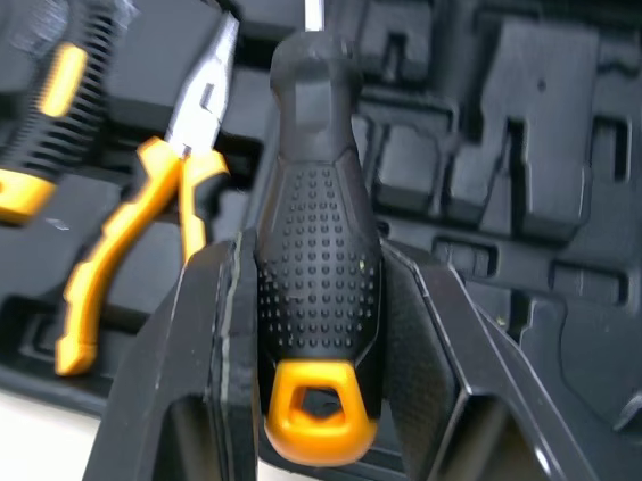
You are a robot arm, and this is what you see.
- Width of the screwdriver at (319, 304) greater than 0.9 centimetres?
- yes
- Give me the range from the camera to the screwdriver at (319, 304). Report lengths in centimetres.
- approximately 7.4 centimetres
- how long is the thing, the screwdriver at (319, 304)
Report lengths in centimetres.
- approximately 8.7 centimetres
